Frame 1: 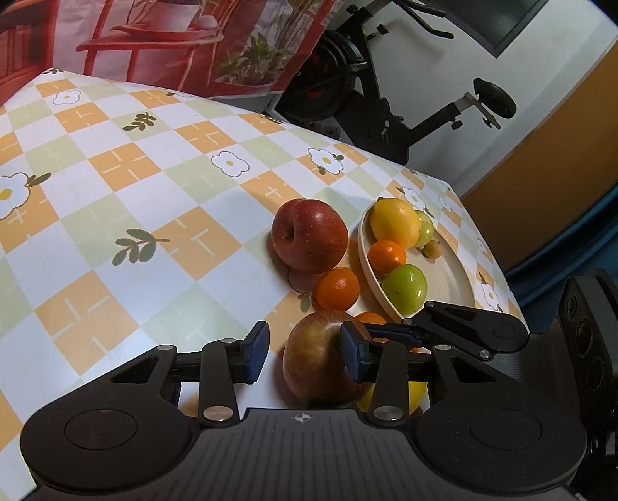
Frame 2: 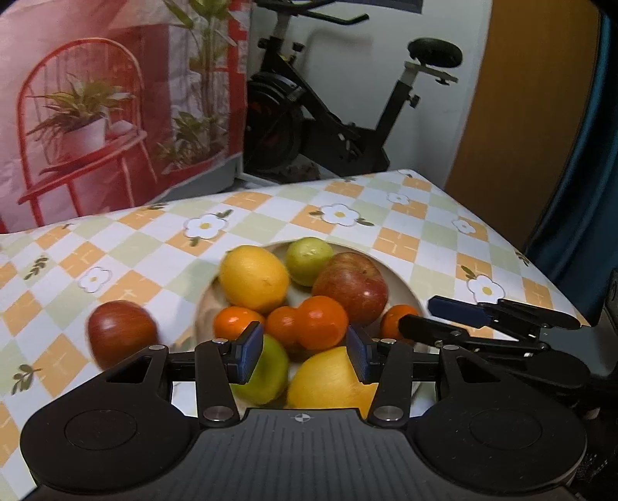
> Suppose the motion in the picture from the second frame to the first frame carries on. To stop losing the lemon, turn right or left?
right
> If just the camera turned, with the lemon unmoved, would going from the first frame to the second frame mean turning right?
yes
